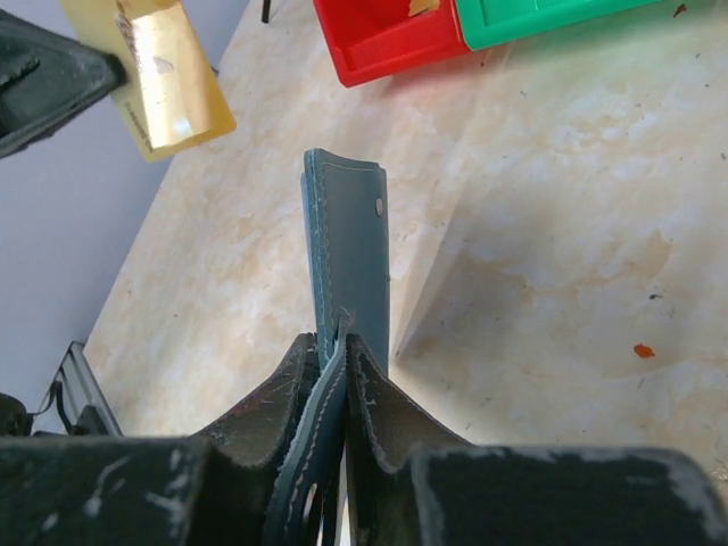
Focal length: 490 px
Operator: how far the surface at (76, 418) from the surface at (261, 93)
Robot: roughly 45.5 centimetres
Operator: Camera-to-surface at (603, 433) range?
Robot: roughly 18.8 centimetres
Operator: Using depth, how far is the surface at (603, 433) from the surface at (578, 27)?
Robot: roughly 21.3 centimetres
